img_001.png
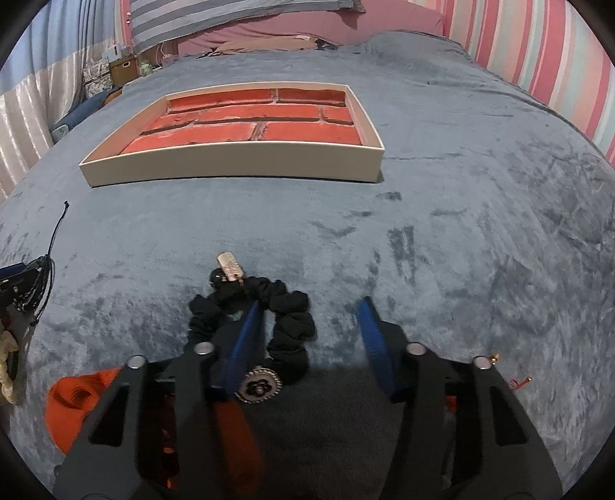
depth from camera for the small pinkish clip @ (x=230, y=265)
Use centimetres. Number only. 12.6
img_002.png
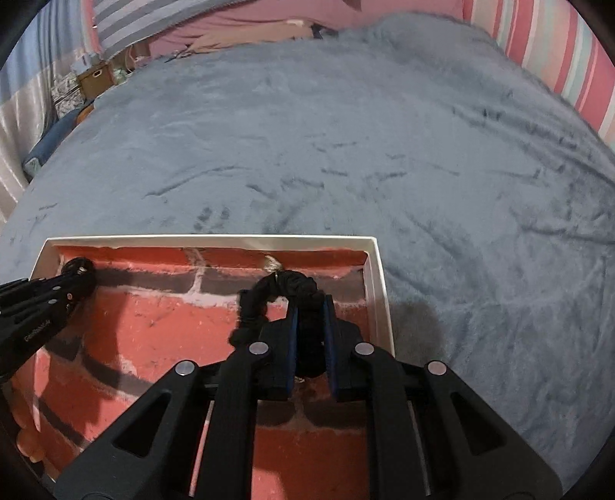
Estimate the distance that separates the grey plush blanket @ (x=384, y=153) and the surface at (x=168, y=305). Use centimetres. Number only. 25.5
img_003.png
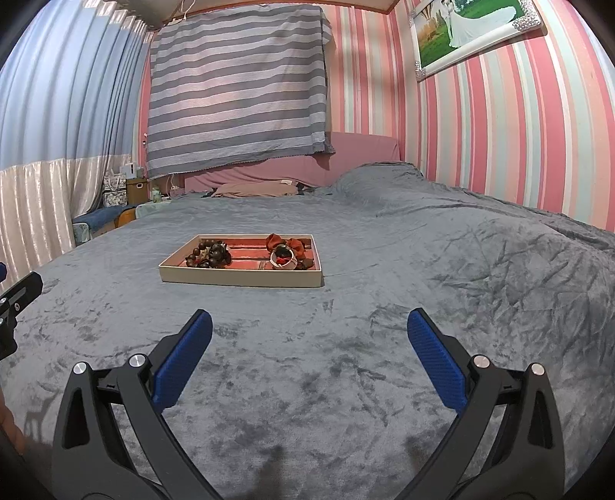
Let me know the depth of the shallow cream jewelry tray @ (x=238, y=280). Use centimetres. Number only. 42.8
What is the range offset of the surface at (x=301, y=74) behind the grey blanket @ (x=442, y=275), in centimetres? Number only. 129.3
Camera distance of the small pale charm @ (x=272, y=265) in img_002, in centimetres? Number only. 15.5
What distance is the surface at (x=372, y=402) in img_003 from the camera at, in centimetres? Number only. 20.0
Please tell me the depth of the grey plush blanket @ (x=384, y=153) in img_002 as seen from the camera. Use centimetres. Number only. 24.2
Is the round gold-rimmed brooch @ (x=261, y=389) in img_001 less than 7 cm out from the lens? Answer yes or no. No
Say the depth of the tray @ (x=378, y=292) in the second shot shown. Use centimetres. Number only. 12.5
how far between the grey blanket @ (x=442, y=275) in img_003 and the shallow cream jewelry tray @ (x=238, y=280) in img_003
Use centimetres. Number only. 39.5
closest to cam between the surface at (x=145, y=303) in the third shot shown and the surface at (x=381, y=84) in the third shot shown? surface at (x=145, y=303) in the third shot shown
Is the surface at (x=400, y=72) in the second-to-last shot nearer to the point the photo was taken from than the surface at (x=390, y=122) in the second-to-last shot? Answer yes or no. No
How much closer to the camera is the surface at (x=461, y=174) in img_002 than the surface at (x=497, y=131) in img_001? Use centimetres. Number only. 5.3
